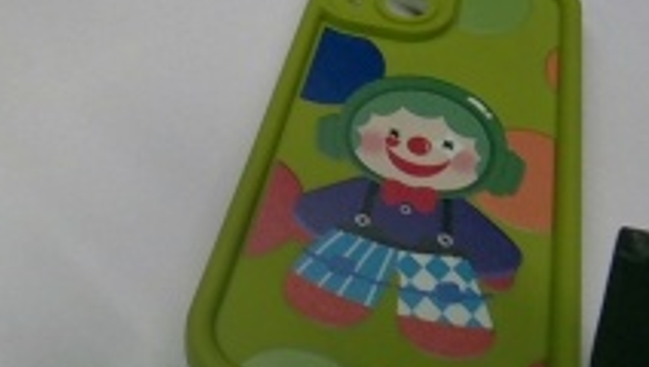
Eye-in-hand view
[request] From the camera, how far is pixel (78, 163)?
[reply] The camera is separated from pixel (78, 163) by 168 millimetres.
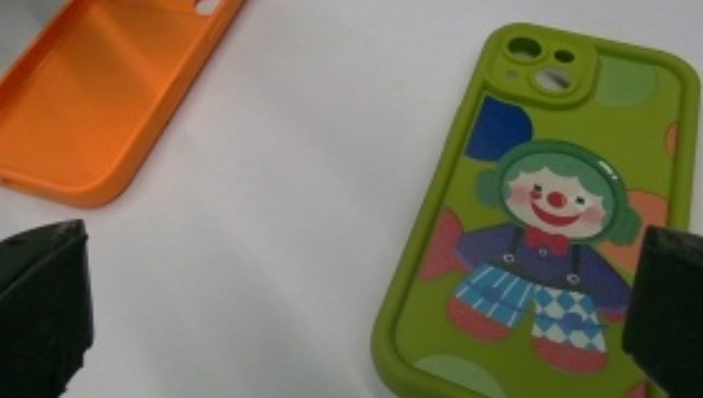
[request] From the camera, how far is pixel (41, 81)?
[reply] The camera is separated from pixel (41, 81) by 229 millimetres.
